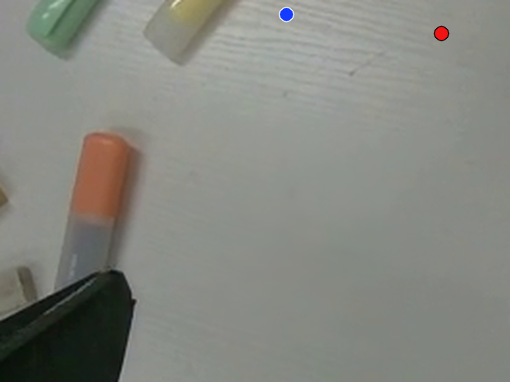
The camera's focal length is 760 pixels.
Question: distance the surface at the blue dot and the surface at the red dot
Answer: 8.0 centimetres

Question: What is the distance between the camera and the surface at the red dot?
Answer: 37.0 centimetres

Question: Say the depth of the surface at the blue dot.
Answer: 39.2 centimetres

